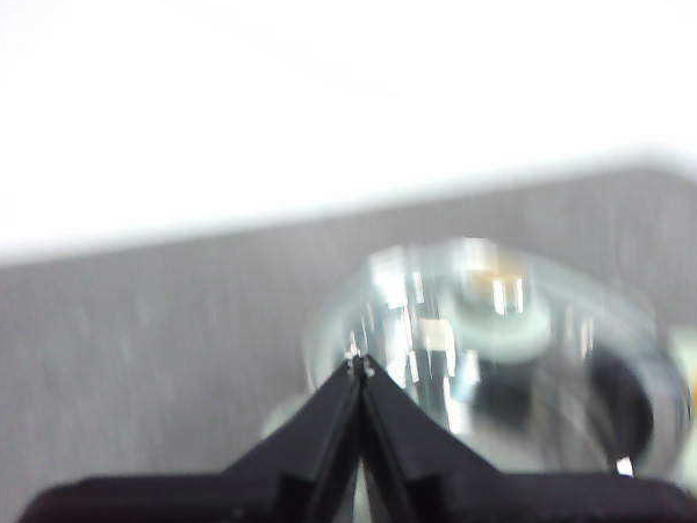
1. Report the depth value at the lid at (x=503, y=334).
306 mm.
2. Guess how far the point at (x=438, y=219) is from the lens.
797 mm.
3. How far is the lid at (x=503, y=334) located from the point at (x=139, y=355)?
400 mm.
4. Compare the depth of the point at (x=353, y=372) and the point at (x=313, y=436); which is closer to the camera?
The point at (x=313, y=436).
